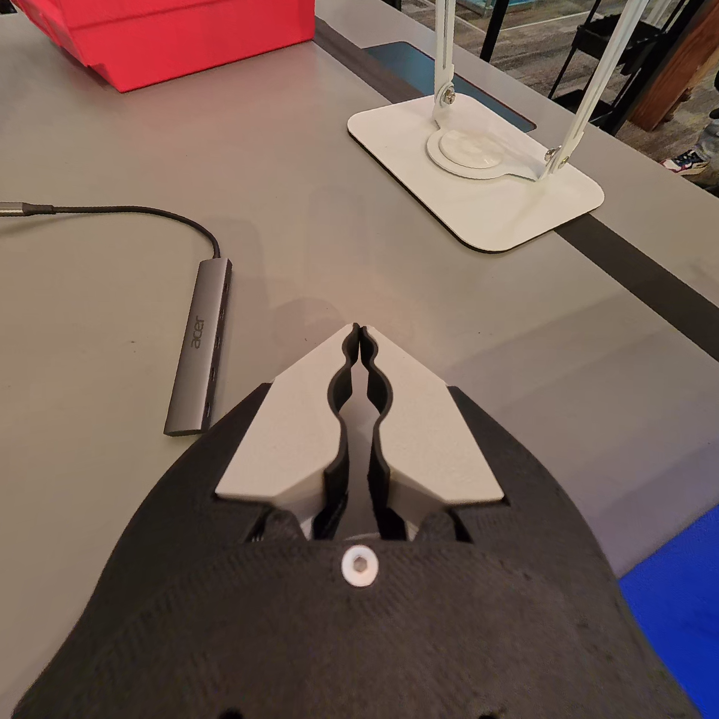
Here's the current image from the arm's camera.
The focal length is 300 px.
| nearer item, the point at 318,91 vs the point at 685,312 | the point at 685,312 |
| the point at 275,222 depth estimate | 244 mm |
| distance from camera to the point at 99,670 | 39 mm |
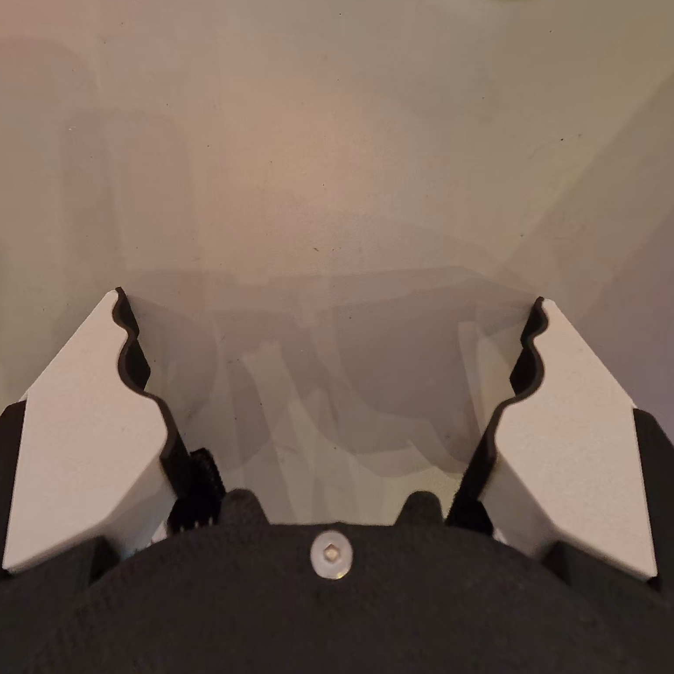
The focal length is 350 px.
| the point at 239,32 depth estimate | 148 mm |
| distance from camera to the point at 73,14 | 146 mm |
